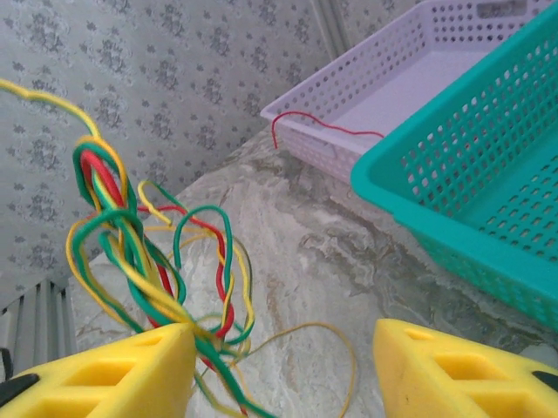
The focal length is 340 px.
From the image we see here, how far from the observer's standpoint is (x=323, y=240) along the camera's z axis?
0.36 m

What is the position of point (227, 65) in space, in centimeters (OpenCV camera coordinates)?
(-9.9, -26.7, 63.0)

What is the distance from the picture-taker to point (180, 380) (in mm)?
84

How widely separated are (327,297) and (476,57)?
1.426 ft

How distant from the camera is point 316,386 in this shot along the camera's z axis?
0.825ft

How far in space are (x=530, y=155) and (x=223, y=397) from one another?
34.9cm

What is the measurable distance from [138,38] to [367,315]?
53.5cm

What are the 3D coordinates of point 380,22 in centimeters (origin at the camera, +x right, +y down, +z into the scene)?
(18.8, -35.2, 63.3)

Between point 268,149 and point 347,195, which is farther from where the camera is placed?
point 268,149

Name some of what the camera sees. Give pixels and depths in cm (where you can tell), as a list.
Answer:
- lone red wire (340,129)
- lilac plastic basket (331,157): 38.3 cm

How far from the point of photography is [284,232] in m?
0.40

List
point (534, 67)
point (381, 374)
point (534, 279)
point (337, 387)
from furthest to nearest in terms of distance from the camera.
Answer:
point (534, 67) → point (337, 387) → point (534, 279) → point (381, 374)

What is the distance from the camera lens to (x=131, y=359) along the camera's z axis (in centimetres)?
7.2

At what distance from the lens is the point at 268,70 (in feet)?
2.23

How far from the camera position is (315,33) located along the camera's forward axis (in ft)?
2.32

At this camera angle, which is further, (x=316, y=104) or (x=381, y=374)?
(x=316, y=104)

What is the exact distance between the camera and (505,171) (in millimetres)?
307

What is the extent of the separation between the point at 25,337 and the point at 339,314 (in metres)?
0.45
